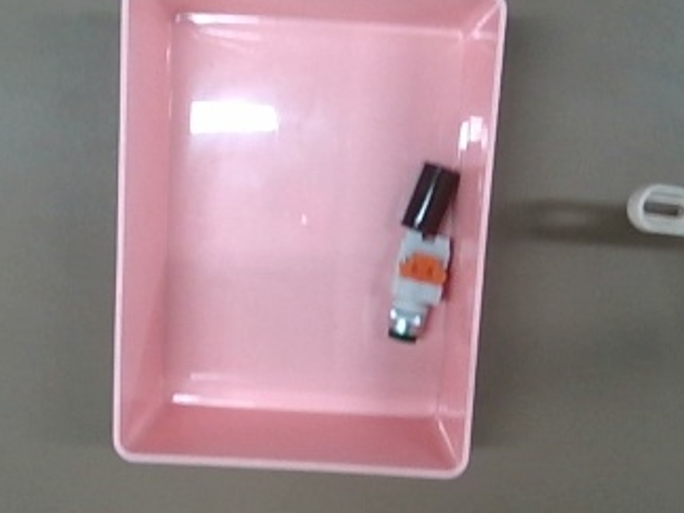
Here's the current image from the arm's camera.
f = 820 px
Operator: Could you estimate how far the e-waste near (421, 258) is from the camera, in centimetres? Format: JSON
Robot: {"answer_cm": 60.8}
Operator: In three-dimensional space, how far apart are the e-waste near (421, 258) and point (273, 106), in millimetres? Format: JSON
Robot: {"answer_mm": 161}
